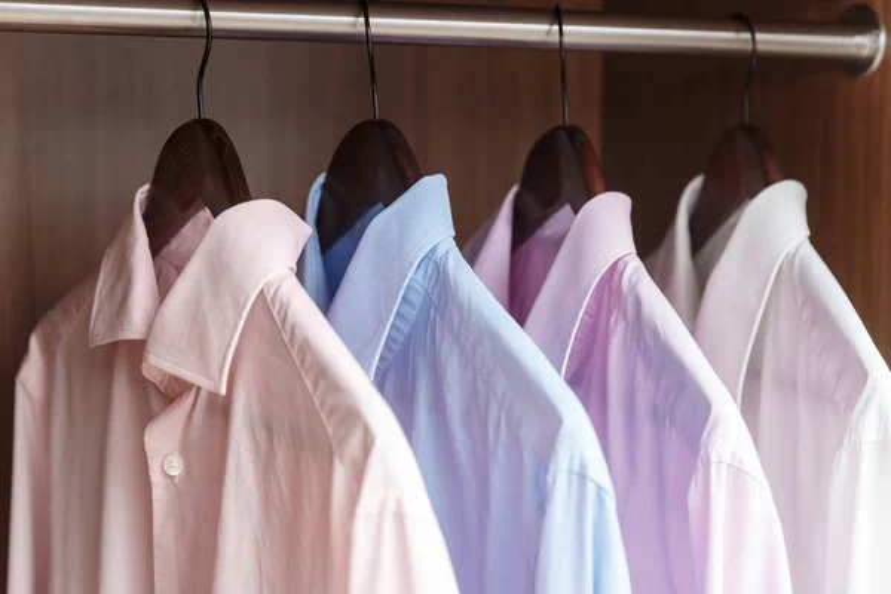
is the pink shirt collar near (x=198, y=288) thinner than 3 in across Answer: nope
